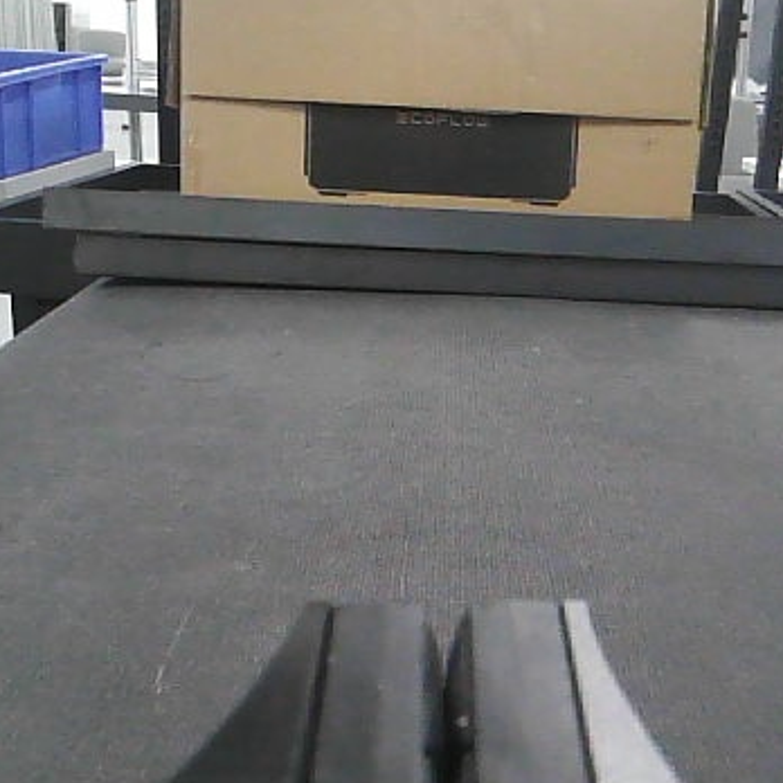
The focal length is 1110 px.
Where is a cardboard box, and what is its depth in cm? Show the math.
Pixel: (401, 82)
Edge pixels: (180, 70), (703, 94)
Span in the image = √((703 - 180)² + (94 - 70)²) = 524 px
Real span ≈ 44.6 cm
Depth = focal length × real span / span in the image = 1110 × 44.6 / 524 = 94.5 cm
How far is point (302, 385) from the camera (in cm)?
72.8
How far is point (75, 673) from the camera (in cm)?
40.7
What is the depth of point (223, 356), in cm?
78.5
